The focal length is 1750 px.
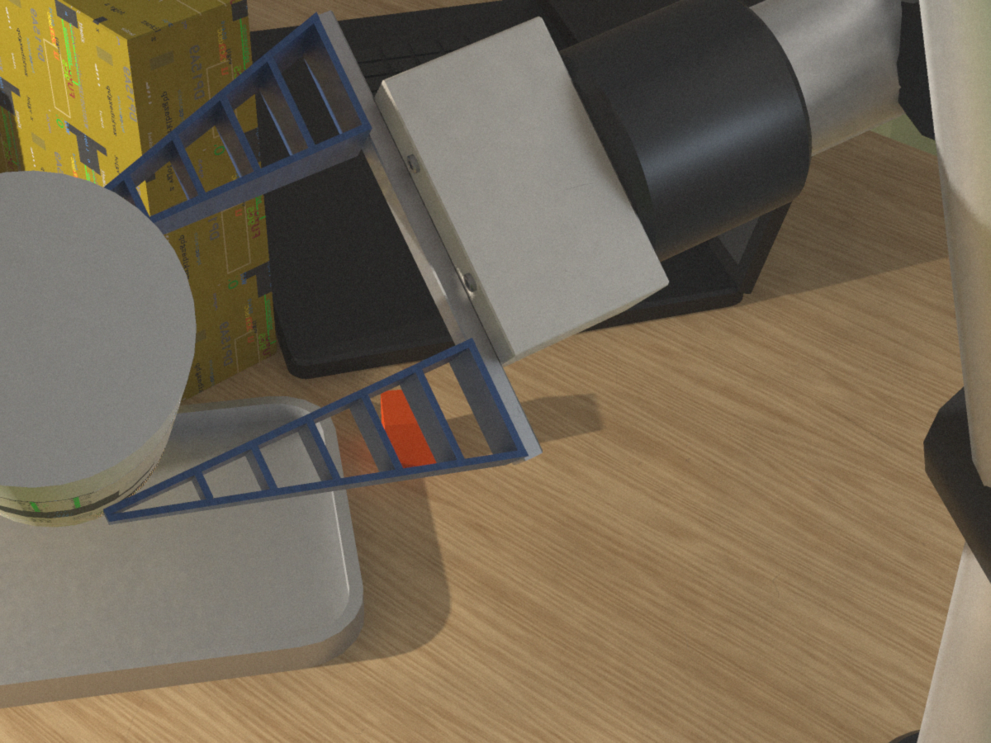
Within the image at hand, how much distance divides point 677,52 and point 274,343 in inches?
17.79

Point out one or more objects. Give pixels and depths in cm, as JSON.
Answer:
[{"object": "bottle", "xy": [84, 347], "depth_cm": 32.7}]

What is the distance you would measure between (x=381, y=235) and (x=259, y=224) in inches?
4.96

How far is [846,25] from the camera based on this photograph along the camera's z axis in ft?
1.560

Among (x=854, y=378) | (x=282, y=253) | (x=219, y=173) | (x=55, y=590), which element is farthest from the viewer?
(x=282, y=253)

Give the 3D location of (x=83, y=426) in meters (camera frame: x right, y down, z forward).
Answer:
(-0.077, 0.010, 0.325)

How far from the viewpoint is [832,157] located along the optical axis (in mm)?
1037

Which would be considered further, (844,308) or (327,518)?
(844,308)

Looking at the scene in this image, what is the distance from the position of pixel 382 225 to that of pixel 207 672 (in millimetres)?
324

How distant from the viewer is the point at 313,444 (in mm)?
445

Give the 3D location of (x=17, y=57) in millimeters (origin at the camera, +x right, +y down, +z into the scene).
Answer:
(-222, -146, 812)

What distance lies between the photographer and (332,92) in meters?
0.465

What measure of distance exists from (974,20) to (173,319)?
19.9 cm

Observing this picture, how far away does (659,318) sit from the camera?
0.904 meters

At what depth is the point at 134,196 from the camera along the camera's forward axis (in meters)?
0.440

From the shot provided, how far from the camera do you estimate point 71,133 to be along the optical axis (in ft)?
2.635

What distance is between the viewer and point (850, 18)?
477 mm

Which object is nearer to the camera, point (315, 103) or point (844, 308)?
point (844, 308)
